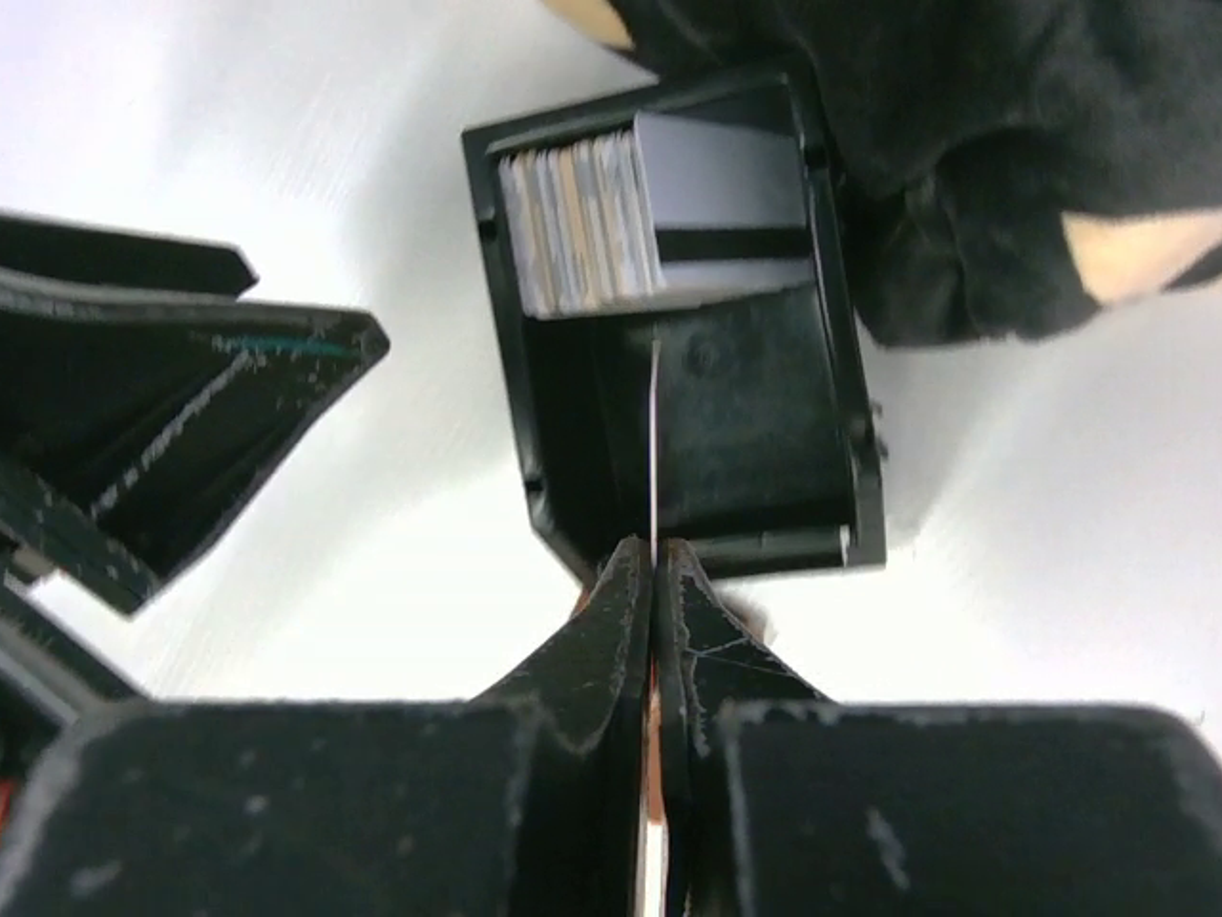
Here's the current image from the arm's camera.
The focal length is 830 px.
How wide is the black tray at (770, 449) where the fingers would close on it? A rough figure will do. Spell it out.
Twelve centimetres
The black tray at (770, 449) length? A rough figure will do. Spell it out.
Eighteen centimetres
